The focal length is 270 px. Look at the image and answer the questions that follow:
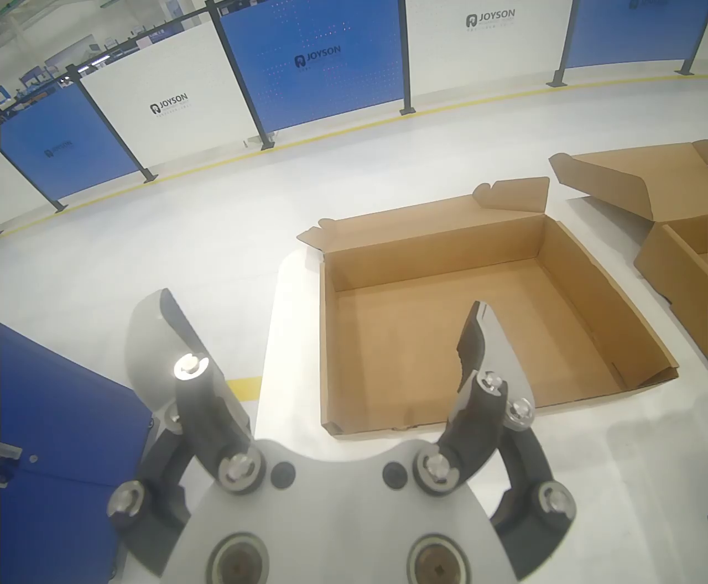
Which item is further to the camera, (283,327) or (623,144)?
(623,144)

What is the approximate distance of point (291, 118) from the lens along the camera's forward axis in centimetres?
273.4

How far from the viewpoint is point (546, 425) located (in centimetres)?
25.1

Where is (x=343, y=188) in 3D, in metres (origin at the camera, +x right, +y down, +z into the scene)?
(0.003, -0.789, 2.031)

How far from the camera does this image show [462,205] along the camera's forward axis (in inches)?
21.57

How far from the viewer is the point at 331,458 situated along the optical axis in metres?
0.275

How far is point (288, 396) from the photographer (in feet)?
1.051

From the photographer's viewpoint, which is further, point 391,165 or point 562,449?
point 391,165

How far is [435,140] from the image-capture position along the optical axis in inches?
87.09

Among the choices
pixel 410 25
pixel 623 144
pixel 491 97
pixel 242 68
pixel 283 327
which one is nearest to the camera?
pixel 283 327

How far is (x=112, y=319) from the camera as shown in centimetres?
164.0

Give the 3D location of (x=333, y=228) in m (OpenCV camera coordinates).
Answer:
(-0.023, -0.140, 0.594)

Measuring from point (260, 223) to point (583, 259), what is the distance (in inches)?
77.43

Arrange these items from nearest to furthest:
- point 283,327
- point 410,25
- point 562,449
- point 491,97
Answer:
point 562,449
point 283,327
point 410,25
point 491,97

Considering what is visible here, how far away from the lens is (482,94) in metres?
2.576

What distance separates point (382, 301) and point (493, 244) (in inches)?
6.92

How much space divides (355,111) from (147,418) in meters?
3.115

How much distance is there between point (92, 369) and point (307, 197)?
1766 mm

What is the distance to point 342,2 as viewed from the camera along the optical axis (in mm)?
1971

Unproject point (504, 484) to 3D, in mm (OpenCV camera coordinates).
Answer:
(148, 177, 231)

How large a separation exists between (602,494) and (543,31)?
11.468ft

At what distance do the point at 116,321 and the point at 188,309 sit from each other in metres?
0.531
